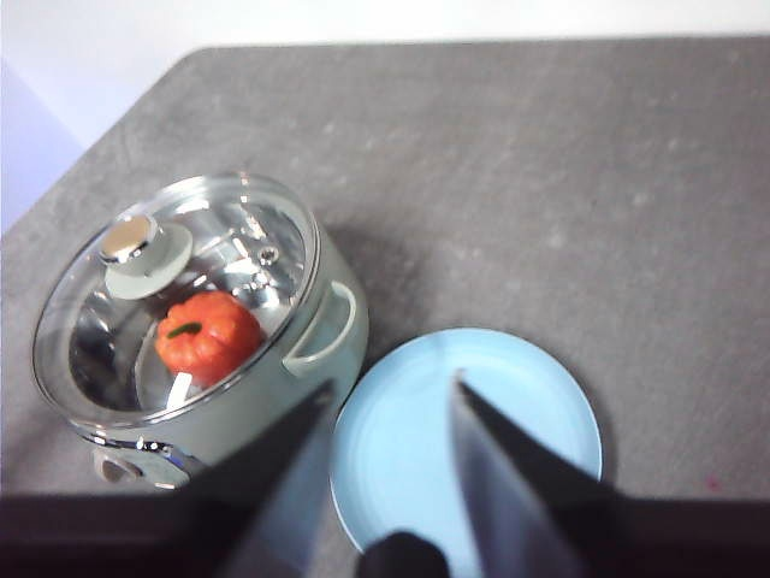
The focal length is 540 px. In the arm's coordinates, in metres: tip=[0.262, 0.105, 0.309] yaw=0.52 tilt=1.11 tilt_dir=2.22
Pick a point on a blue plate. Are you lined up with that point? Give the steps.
Blue plate: at (394, 481)
Where the gripper would land if lowered vertically: below the image
Offset right in the image ≈ -0.066 m
Offset up in the image ≈ 0.098 m
Image right, in the arm's axes = (cos(yaw), sin(yaw)) = (cos(0.52), sin(0.52)) = (0.868, 0.497)
Image up, in the arm's axes = (-sin(yaw), cos(yaw)) = (-0.497, 0.868)
Move = offset right × image right + offset up × image up = -0.066 × (0.868, 0.497) + 0.098 × (-0.497, 0.868) = (-0.106, 0.052) m
Target = tip + move = (0.262, 0.105) + (-0.106, 0.052) = (0.156, 0.157) m
Distance to move = √((-0.106)² + 0.052²) = 0.118 m
Lined up (within 0.02 m)? 0.118 ≥ 0.02, so no
